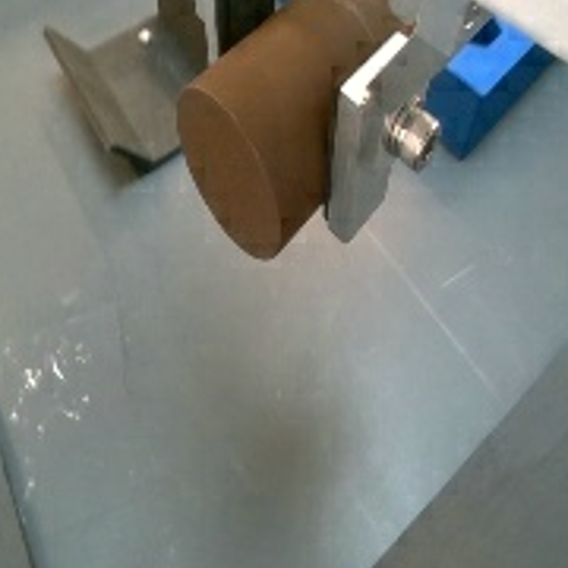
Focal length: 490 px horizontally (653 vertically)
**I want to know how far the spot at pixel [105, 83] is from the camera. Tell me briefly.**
I'd estimate 387 mm.

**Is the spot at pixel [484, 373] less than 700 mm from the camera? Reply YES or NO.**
YES

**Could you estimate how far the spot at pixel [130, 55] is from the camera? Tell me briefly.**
Roughly 405 mm from the viewpoint.

